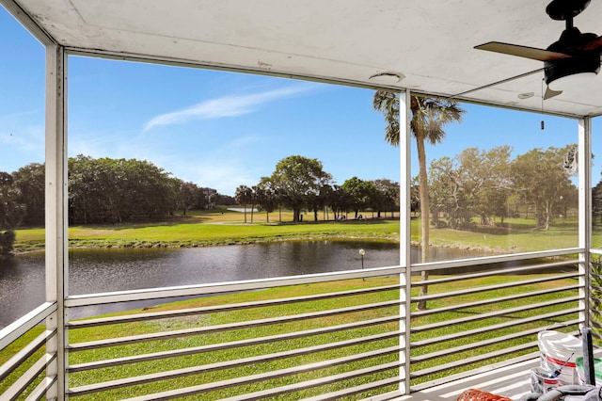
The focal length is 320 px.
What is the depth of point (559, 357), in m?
1.30
